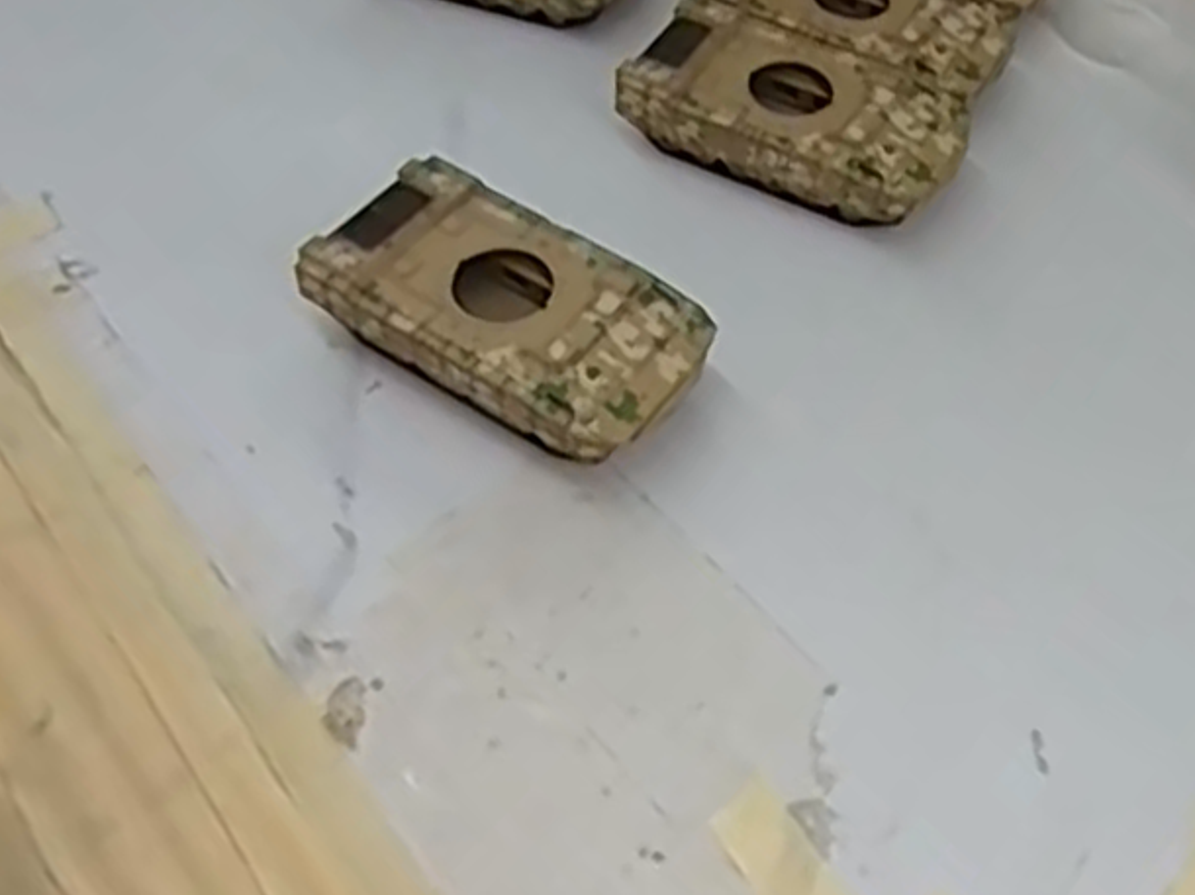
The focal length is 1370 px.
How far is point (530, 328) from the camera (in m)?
0.33
